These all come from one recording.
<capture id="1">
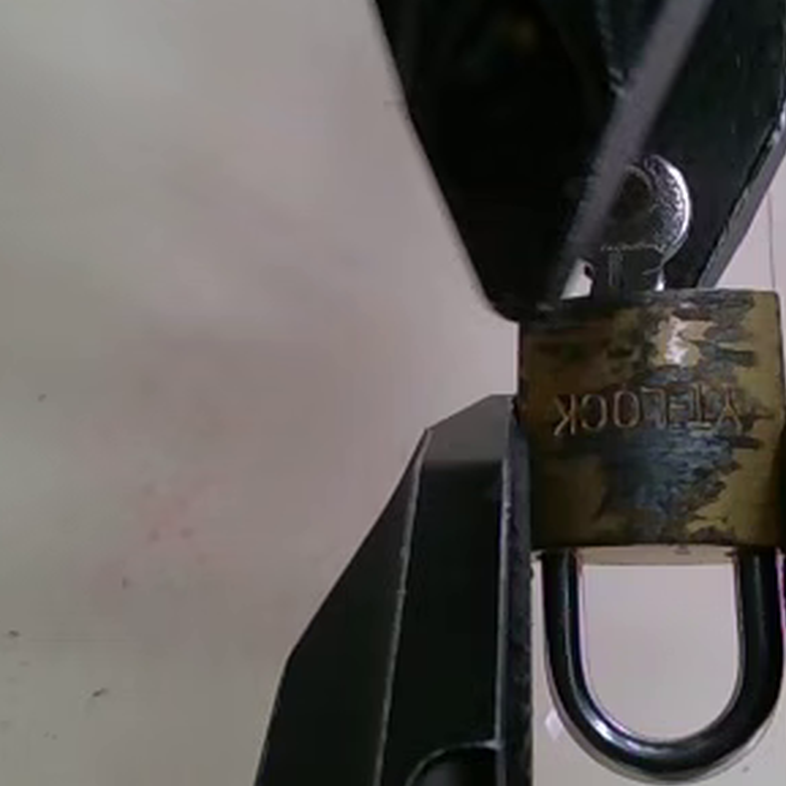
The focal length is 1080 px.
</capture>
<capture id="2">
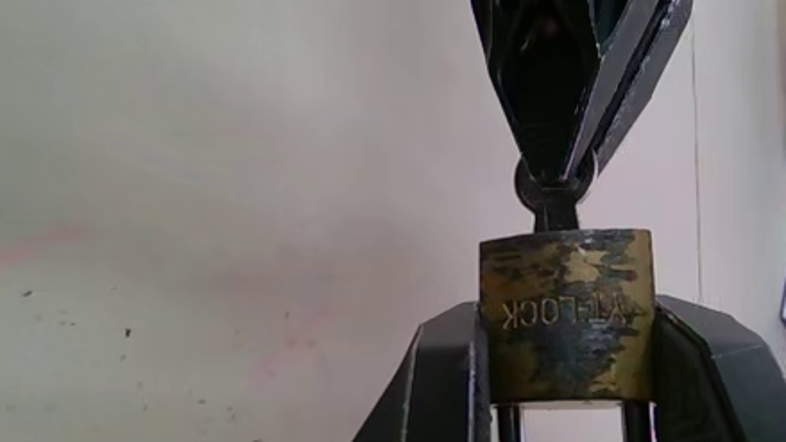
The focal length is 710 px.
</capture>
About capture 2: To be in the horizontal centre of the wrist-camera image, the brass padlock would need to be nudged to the left.
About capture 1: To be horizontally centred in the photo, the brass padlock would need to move left.
